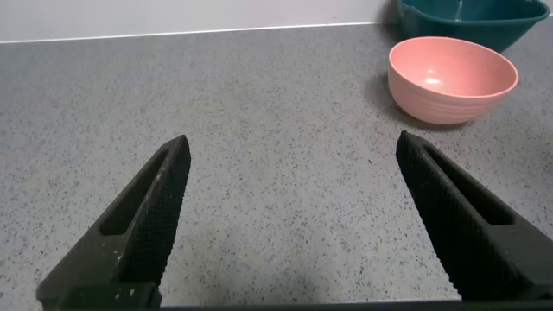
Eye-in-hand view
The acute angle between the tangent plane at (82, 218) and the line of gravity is 90 degrees.
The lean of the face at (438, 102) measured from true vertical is 12 degrees.
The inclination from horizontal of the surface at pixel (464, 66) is 70 degrees.
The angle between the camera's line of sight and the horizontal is 47 degrees.
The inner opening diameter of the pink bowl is 136 millimetres.
